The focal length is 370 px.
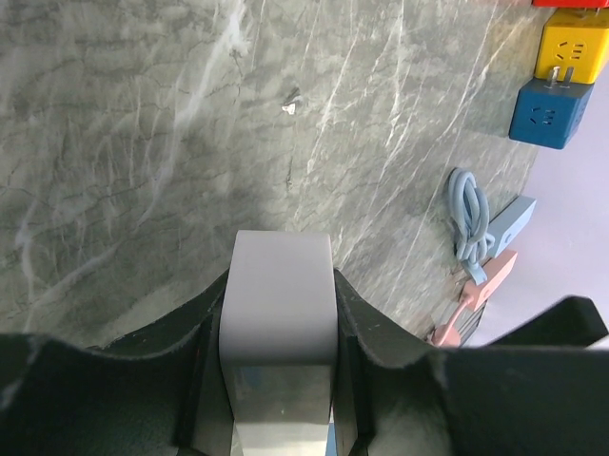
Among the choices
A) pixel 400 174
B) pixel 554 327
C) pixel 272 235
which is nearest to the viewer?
pixel 272 235

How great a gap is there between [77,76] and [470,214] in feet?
1.076

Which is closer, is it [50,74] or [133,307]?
[50,74]

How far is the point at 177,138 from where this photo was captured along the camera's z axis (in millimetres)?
131

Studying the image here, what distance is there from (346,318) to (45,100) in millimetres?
99

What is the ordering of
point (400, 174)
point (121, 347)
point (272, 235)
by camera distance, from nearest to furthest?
point (121, 347)
point (272, 235)
point (400, 174)

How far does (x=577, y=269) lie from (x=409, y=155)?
56.4 centimetres

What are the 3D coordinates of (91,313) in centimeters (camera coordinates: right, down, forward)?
(-7.5, 3.0, 13.2)

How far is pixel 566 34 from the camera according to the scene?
37.7 centimetres

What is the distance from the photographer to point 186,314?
0.307 ft

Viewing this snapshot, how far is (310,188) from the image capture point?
19.8 cm

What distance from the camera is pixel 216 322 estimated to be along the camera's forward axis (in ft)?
0.310

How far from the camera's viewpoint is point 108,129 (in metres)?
0.113

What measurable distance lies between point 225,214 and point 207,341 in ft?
0.280

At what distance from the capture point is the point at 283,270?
112 mm

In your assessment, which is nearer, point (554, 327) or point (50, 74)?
point (50, 74)

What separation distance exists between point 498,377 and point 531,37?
0.452m

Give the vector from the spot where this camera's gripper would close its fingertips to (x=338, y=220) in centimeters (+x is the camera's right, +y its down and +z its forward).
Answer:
(2.8, -2.4, 8.1)

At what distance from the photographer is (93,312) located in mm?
132

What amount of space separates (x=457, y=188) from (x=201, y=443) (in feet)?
1.015

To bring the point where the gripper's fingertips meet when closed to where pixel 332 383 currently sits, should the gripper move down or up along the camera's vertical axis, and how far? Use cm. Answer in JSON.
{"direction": "down", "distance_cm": 2.5}

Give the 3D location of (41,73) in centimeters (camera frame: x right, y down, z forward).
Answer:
(-6.8, -4.1, 9.6)

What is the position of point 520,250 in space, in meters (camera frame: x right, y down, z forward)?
(0.414, 0.038, 0.703)

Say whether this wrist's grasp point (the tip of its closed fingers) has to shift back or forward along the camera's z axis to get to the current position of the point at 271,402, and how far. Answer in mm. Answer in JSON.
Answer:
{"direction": "back", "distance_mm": 41}

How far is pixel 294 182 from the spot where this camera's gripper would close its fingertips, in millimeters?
56

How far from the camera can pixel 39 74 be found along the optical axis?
3.78 inches
